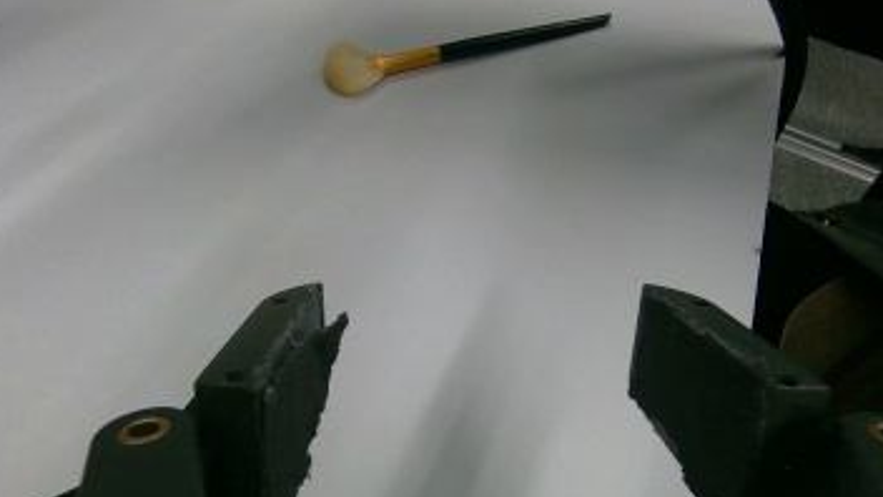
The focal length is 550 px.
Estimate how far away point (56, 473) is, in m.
0.148
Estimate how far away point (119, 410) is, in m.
0.159
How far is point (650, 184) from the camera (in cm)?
23.2
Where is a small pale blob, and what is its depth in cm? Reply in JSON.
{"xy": [349, 76], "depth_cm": 23.6}
